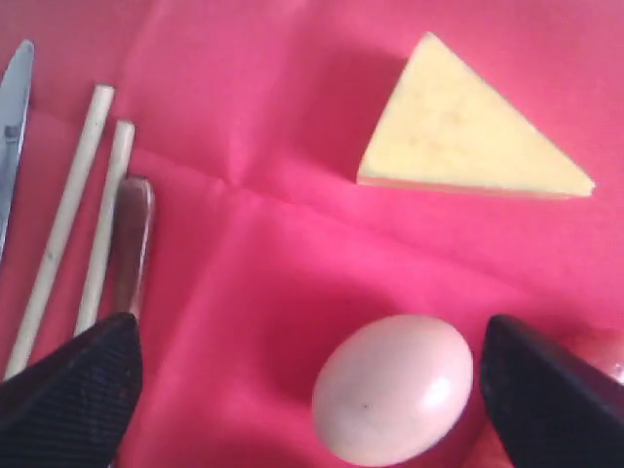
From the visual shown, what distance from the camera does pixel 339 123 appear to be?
7.19 inches

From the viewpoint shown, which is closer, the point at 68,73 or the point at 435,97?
the point at 435,97

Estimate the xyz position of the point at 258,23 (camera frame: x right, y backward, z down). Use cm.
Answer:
(-2.0, -18.8, -7.4)

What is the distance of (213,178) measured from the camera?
0.192m

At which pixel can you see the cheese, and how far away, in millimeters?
(468, 132), 144 millimeters

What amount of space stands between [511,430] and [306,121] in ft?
0.404

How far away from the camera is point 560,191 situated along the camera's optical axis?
0.140 m

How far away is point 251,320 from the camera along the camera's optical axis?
18.8 centimetres

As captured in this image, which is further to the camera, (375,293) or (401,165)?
(375,293)

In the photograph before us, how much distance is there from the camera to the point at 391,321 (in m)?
0.159

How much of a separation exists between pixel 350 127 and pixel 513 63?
0.061m

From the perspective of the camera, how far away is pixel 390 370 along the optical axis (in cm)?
14.5

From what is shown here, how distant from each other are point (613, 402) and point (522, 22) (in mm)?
137

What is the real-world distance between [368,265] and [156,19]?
0.428ft

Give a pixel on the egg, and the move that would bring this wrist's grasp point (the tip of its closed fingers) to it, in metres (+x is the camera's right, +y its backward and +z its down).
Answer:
(393, 385), offset (0.023, -0.023, 0.017)

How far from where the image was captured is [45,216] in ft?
0.675

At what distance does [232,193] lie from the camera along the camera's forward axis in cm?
19.0

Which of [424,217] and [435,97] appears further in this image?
[424,217]

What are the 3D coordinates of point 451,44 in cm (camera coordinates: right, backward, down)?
(5.2, -17.6, -6.2)
